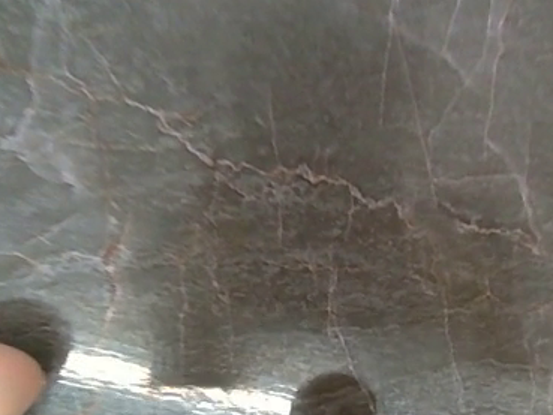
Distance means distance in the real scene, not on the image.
**Question:** Length of the straight line joining point (379, 6) and point (26, 159)?
**Answer:** Around 62 millimeters, point to point.

**Question:** Let me know the depth of point (379, 6).
**Answer:** 91 millimeters.

**Question:** Checking: how far is point (327, 235) from my camera right now?
**Answer:** I'd estimate 100 millimeters.

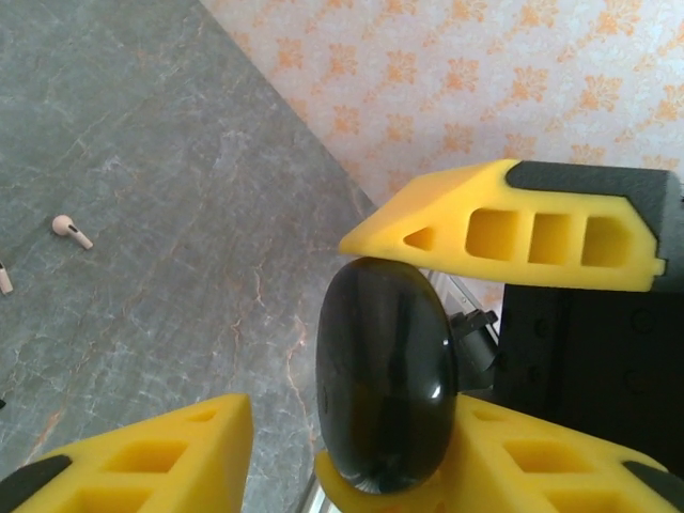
**Question:** Length of the straight line joining point (677, 245) and point (44, 406)?
**Answer:** Around 332 millimeters, point to point.

**Question:** Let me know the depth of point (333, 236).
**Answer:** 582 millimeters.

**Question:** Checking: how far is point (273, 96) from my camera right now?
**Answer:** I'd estimate 651 millimeters.

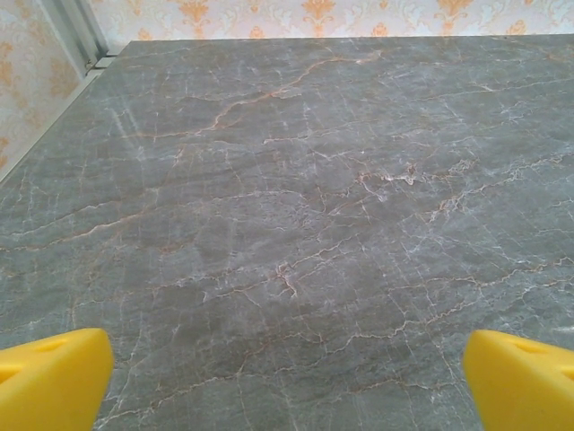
**Question:** Length of the straight line joining point (209, 411) and point (95, 293)?
**Answer:** Around 96 millimeters, point to point.

**Question:** Let me know the depth of point (447, 382).
**Answer:** 156 millimeters.

**Question:** Checking: how far is point (95, 293) from my camera right now?
**Answer:** I'd estimate 200 millimeters.

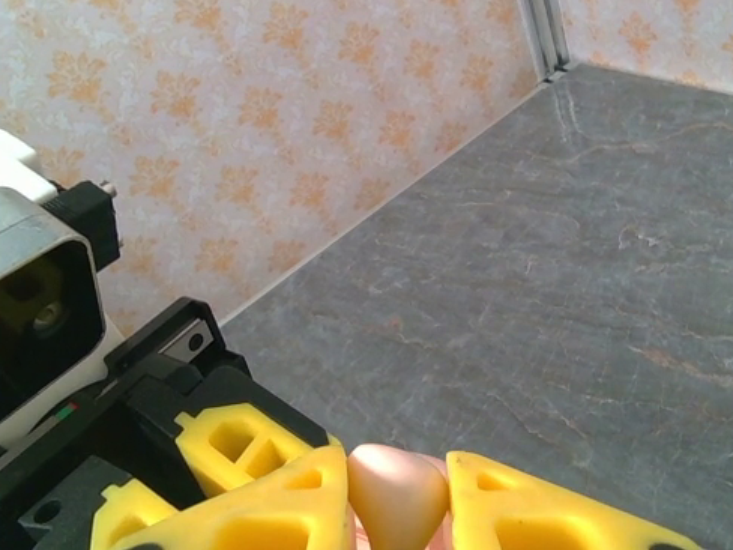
**Question:** Length of the straight line joining point (292, 438) and point (633, 457)?
**Answer:** Around 312 millimeters, point to point.

**Question:** Let me know the depth of point (475, 382).
**Answer:** 482 millimeters.

**Question:** Checking: how far is point (292, 438) from my camera right now?
**Answer:** I'd estimate 157 millimeters.

